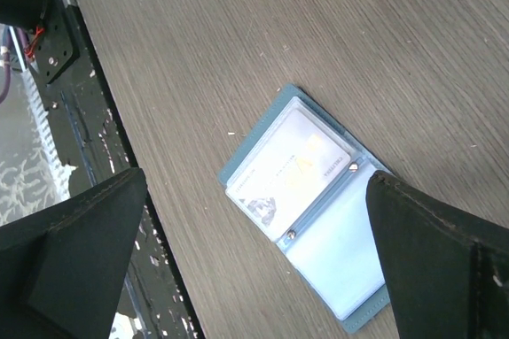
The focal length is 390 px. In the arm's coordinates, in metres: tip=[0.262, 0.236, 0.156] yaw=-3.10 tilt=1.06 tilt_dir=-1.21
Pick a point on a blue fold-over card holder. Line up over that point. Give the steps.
Blue fold-over card holder: pixel (294, 175)
Where the gripper would land: (351, 174)
Offset right in the image ≈ -0.041 m
Offset up in the image ≈ 0.000 m
Image right, in the arm's axes = (cos(yaw), sin(yaw)) = (cos(-3.10), sin(-3.10)) = (-0.999, -0.042)
Image up, in the arm's axes = (-sin(yaw), cos(yaw)) = (0.042, -0.999)
Move = offset right × image right + offset up × image up = -0.041 × (-0.999, -0.042) + 0.000 × (0.042, -0.999) = (0.041, 0.002) m
Goal = tip + move = (0.262, 0.236) + (0.041, 0.002) = (0.303, 0.238) m
Distance to move = √(0.041² + 0.002²) = 0.041 m
Already lined up (within 0.02 m)? 0.041 ≥ 0.02, so no
